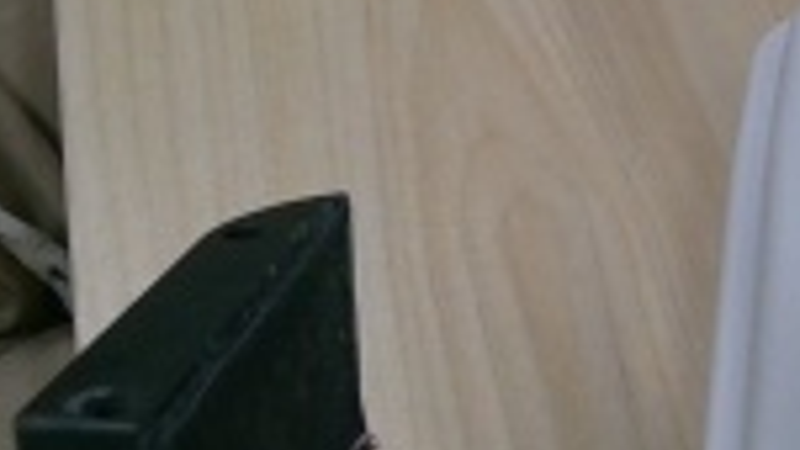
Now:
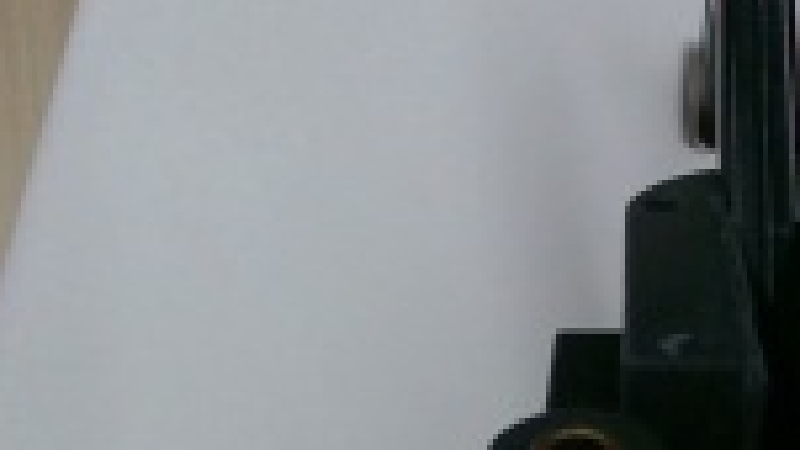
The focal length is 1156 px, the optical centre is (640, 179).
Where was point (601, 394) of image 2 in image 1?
on the gripper
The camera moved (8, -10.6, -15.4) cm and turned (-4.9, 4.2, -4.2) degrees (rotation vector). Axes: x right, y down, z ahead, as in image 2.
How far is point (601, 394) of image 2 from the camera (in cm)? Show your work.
Match in image 1: it moves with the camera, so can't triangulate
Depth ~ 8.4 cm
